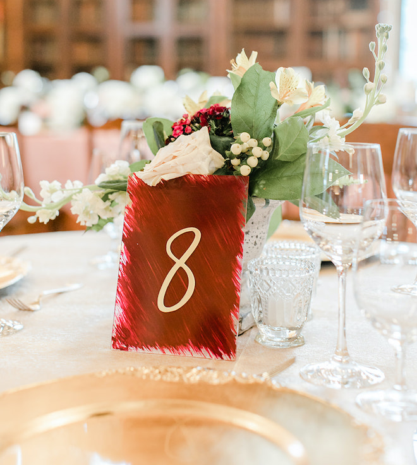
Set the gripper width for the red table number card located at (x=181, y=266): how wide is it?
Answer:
The width across the red table number card located at (x=181, y=266) works out to 10.7 cm.
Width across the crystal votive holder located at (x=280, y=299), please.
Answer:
The crystal votive holder located at (x=280, y=299) is roughly 5.4 cm across.
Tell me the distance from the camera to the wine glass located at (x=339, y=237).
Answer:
From the lens, the wine glass located at (x=339, y=237) is about 72.4 cm away.
